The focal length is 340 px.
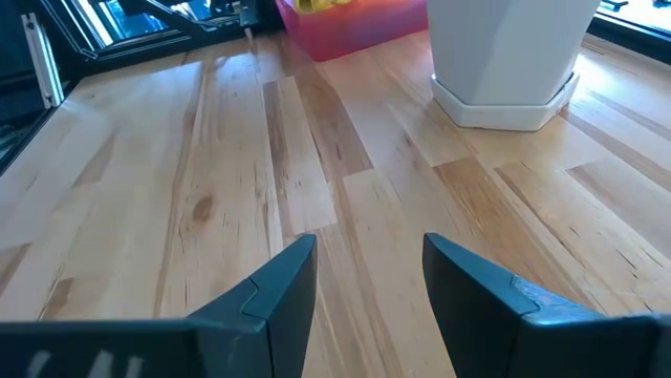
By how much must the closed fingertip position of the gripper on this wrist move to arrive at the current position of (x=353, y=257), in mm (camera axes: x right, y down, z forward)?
(-2, 27, 123)

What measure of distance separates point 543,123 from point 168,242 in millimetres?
329

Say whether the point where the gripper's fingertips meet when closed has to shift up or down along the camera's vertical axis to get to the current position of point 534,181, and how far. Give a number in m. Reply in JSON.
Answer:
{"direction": "up", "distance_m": 0.026}

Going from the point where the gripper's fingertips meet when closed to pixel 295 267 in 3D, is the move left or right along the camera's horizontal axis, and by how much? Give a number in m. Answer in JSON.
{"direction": "left", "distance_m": 0.021}

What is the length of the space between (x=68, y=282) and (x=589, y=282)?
355 mm

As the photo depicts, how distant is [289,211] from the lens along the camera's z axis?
0.900 feet

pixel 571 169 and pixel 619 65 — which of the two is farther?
pixel 619 65

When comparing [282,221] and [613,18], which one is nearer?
[282,221]

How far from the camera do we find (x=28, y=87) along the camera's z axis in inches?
22.38

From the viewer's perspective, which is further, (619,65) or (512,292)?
(619,65)

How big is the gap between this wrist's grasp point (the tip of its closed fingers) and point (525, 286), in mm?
48

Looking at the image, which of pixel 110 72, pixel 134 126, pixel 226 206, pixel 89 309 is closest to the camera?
pixel 89 309

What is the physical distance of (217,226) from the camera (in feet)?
0.90

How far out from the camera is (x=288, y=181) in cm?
30.2

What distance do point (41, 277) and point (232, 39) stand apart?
0.48 m

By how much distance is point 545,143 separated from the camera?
0.930 feet

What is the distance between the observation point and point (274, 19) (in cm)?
59.8

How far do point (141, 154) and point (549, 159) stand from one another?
403 mm

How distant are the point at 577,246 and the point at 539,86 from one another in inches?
5.22

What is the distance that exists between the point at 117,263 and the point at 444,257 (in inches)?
10.59

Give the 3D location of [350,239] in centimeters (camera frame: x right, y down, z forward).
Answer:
(0.7, 3.5, 24.3)

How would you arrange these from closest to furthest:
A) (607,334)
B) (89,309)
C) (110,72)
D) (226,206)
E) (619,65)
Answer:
(607,334), (89,309), (226,206), (619,65), (110,72)

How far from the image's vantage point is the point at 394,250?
23.1 centimetres

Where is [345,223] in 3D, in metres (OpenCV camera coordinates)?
(0.003, 0.024, 0.256)

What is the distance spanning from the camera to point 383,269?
8.74 inches

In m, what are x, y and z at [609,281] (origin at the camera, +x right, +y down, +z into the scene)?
(0.153, 0.052, 0.192)

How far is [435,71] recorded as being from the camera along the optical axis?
13.13 inches
